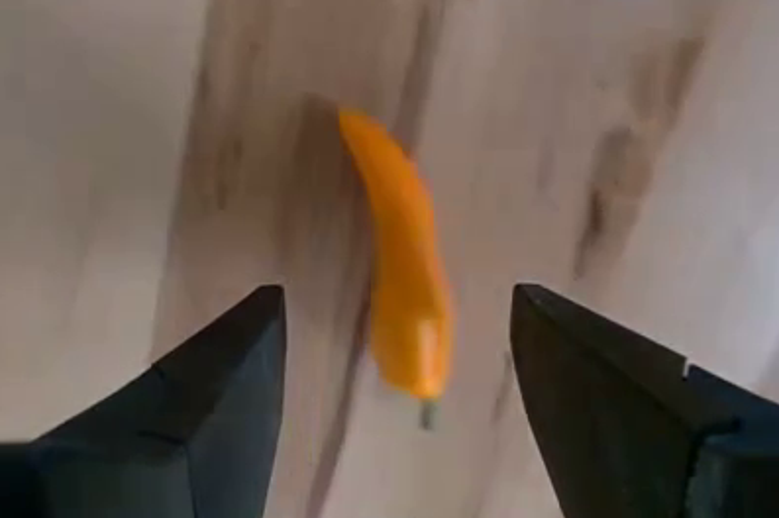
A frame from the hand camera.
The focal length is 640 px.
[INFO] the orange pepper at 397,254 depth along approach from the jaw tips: 0.6 inches.
